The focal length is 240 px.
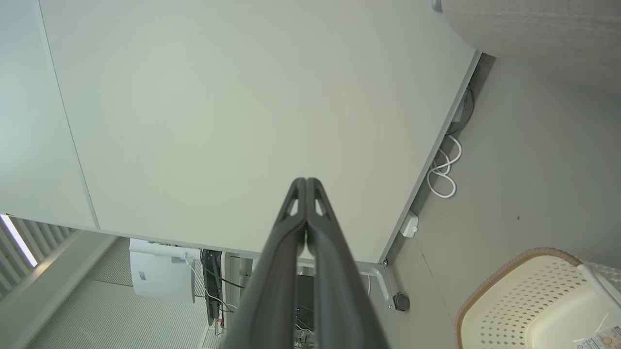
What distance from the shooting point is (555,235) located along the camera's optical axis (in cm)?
42.6

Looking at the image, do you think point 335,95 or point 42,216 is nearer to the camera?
point 335,95

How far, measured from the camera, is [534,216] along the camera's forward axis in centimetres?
47.4

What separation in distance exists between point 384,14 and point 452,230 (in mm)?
636

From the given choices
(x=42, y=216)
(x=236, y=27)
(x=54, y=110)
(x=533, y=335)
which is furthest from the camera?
(x=42, y=216)

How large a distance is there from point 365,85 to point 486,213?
18.28 inches

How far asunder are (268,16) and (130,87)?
429mm

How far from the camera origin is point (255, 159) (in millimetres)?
767

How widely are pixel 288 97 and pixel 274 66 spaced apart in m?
0.087

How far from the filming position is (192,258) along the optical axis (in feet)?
3.323

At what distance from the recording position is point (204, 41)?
0.595m

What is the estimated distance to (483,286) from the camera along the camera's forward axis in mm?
395

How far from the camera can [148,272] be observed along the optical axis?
40.32 inches

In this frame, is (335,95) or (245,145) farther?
(245,145)

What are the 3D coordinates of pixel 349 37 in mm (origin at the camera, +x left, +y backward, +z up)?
(-103, -594, 342)

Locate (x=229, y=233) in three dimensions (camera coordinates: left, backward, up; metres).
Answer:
(0.310, -0.933, -0.240)

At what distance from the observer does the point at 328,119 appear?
70.2 centimetres

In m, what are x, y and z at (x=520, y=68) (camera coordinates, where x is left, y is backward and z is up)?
(-0.518, -0.551, 0.255)

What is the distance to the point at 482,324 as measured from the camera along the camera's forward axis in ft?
1.423

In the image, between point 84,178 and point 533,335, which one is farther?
point 84,178

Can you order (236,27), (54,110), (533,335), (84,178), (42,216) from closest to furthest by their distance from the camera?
1. (533,335)
2. (236,27)
3. (54,110)
4. (84,178)
5. (42,216)

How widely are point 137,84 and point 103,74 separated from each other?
0.298 feet

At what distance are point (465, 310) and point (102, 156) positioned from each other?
3.480 ft
